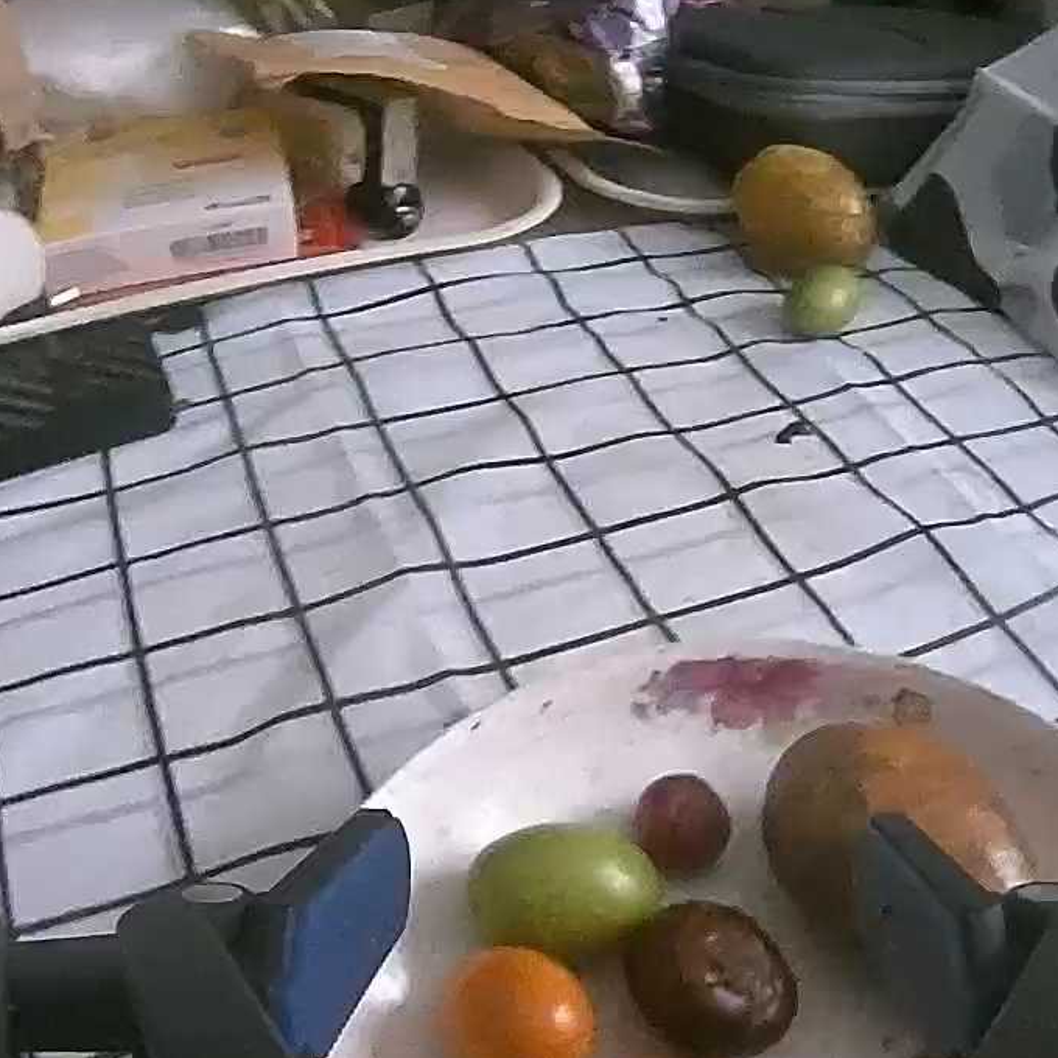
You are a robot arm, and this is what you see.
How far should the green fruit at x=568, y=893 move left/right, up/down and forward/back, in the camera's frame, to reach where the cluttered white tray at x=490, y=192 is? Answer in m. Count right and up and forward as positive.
(-0.053, +0.237, +0.291)
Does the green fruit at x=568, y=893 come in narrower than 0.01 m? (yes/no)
no
